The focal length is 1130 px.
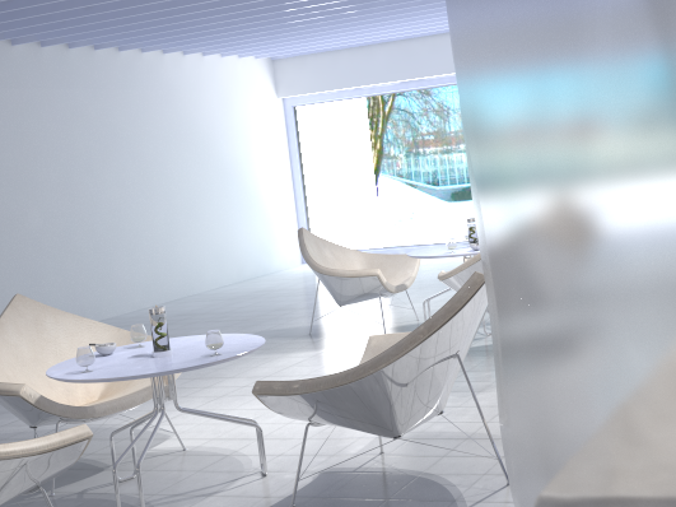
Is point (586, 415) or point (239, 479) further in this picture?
point (239, 479)

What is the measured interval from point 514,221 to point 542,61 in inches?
13.3

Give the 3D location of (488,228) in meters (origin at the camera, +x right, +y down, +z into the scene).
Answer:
(0.32, -0.05, 2.37)

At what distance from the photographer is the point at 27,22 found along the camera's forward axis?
28.4 ft

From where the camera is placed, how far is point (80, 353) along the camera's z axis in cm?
420

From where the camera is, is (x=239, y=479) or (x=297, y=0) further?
(x=297, y=0)

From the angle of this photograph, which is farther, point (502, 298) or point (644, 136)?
point (502, 298)

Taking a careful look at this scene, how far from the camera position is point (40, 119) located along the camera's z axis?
9.90 metres

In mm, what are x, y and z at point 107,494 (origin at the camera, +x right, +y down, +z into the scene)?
(-895, 941, 4545)

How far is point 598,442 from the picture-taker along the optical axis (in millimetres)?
2318

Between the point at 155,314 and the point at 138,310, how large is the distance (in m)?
6.65

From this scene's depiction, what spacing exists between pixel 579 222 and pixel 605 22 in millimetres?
407

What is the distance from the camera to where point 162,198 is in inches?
446

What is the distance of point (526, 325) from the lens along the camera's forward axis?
2380mm

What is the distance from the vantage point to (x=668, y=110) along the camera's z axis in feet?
7.13

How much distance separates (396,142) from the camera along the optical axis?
48.2ft

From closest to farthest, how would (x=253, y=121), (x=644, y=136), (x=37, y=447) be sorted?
1. (x=644, y=136)
2. (x=37, y=447)
3. (x=253, y=121)

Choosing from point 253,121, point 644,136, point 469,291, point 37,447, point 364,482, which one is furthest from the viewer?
point 253,121

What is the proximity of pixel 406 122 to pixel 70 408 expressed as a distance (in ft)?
34.1

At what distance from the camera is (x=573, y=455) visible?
2.34m

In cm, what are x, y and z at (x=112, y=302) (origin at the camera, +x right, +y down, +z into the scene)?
(-206, 44, 1060)

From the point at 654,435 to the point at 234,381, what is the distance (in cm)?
453

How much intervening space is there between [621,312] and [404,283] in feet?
18.0
